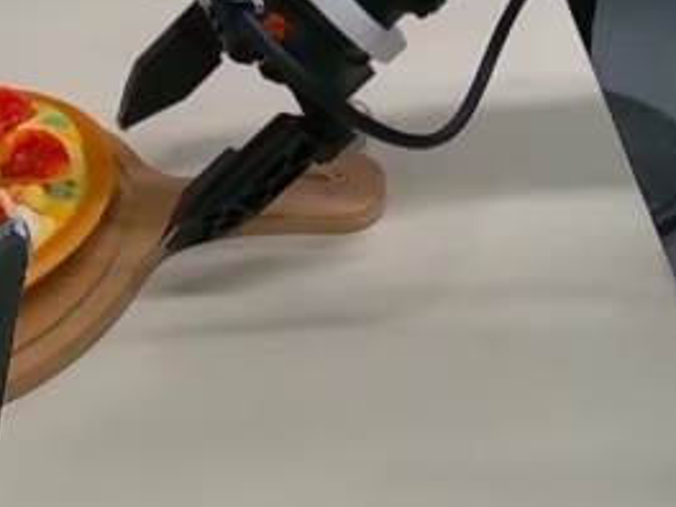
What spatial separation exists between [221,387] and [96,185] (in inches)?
4.23

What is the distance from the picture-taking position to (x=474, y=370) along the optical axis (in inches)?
14.38

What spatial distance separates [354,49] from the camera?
0.356 meters

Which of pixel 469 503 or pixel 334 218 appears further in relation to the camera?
pixel 334 218

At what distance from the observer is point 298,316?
38.8cm

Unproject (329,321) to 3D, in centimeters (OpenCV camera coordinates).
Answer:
(-0.4, 2.5, 38.5)

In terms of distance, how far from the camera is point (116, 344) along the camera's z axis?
1.258 feet

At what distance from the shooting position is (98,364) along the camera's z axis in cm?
37.6

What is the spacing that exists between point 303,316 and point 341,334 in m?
0.017

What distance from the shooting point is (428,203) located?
0.429 m

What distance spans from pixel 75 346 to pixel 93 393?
2.1 cm

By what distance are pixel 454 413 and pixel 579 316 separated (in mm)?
65

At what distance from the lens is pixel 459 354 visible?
14.58 inches

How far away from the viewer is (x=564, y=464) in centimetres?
33.6

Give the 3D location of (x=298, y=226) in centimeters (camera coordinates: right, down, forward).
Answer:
(-1.7, -1.1, 41.8)
